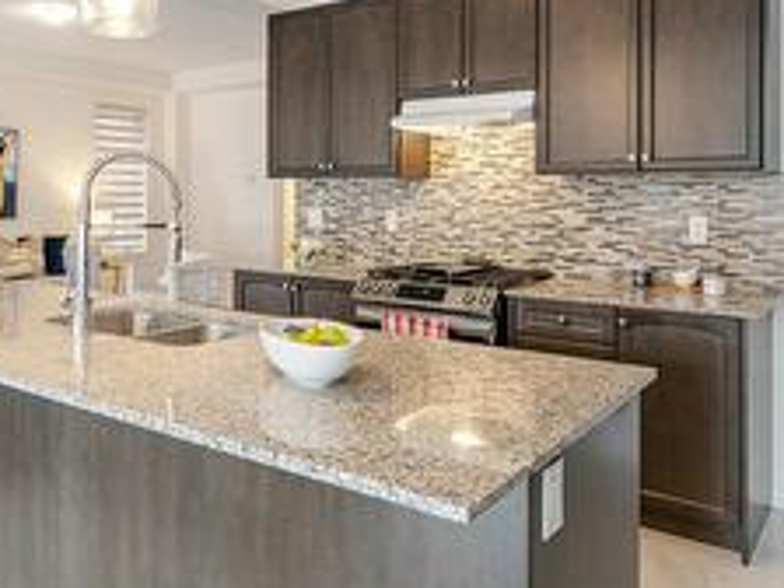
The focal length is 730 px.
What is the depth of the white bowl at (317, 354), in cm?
155.8
